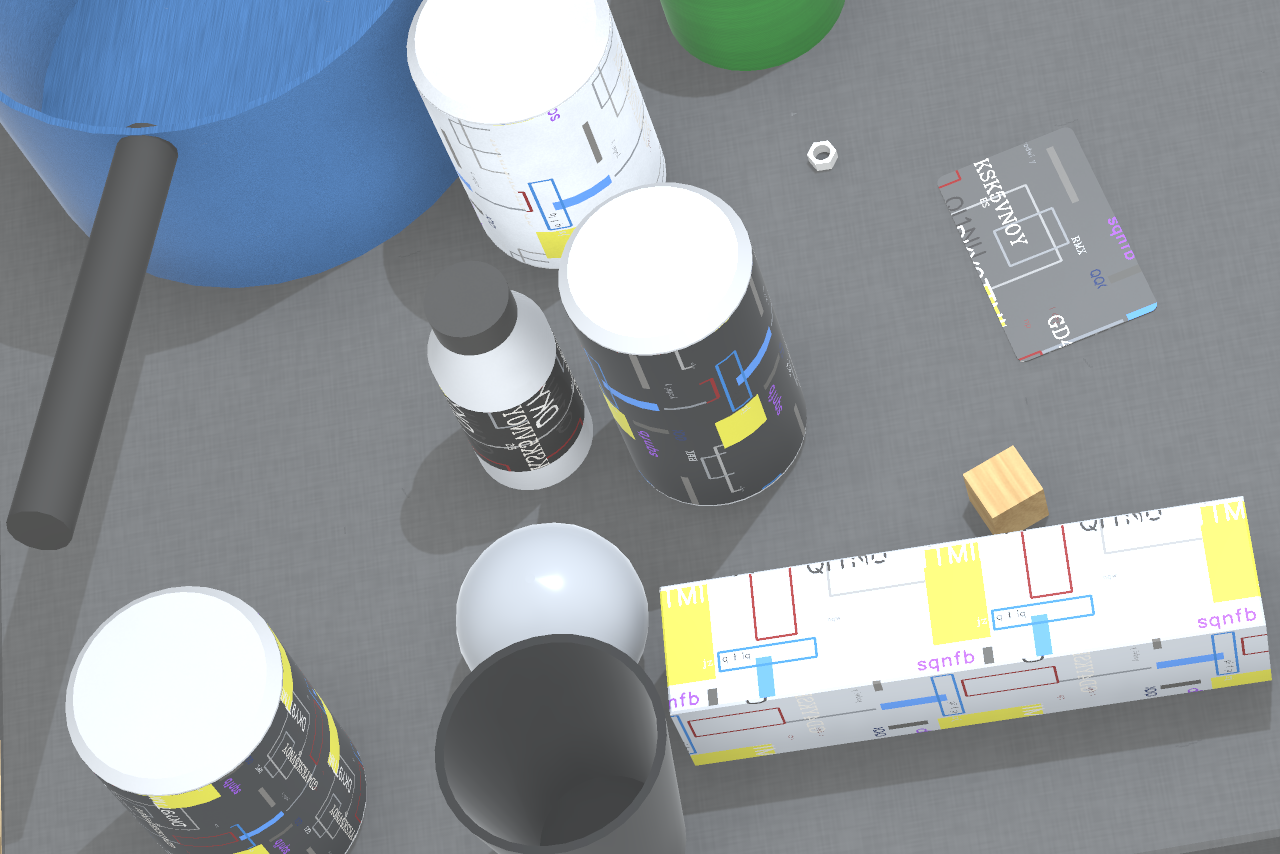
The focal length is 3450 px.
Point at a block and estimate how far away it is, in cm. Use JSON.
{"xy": [1006, 493], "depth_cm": 119.2}
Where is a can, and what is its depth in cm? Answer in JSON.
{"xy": [533, 113], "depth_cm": 120.1}
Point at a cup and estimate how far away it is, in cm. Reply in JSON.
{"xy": [561, 752], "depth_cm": 117.4}
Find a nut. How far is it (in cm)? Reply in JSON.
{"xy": [819, 149], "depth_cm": 129.5}
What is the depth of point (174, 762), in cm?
110.8
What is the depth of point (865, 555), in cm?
116.3
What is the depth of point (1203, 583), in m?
1.133
